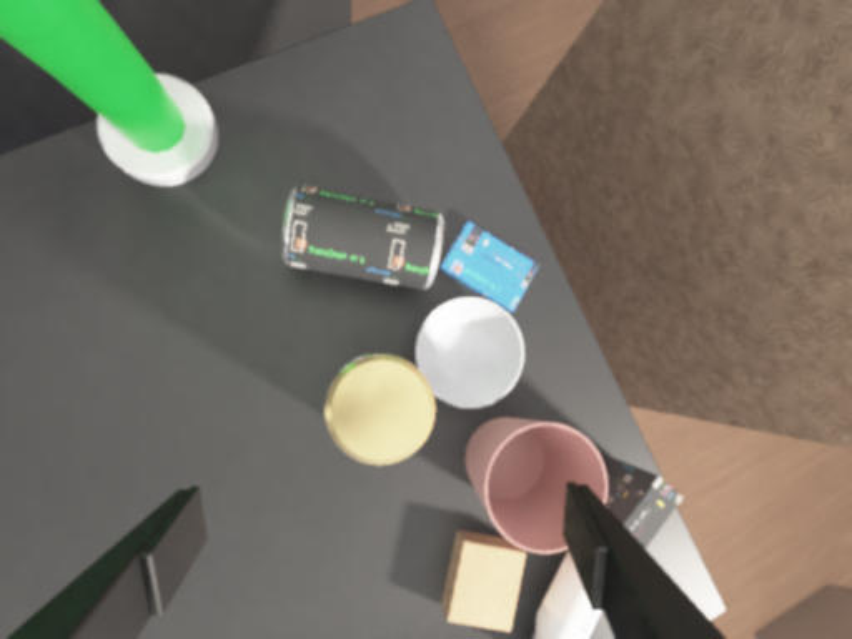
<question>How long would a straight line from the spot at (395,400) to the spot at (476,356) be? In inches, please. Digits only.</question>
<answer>5</answer>
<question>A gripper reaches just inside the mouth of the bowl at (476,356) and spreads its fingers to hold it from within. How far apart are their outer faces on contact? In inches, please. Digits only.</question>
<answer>4</answer>
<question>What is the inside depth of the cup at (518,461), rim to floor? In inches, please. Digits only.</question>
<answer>4</answer>
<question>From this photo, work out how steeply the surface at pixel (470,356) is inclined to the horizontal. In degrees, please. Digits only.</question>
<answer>0</answer>
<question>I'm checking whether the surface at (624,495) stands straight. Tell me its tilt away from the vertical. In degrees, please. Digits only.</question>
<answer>0</answer>
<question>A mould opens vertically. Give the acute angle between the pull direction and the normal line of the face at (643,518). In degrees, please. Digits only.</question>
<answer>1</answer>
